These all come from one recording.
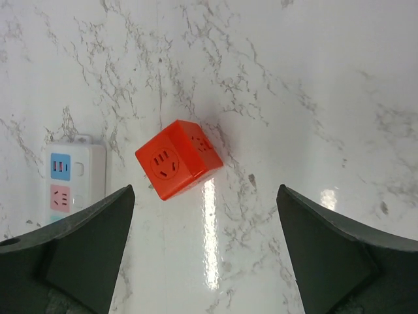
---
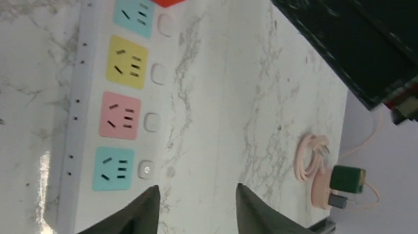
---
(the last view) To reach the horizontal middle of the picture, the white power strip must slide right.
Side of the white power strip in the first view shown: left.
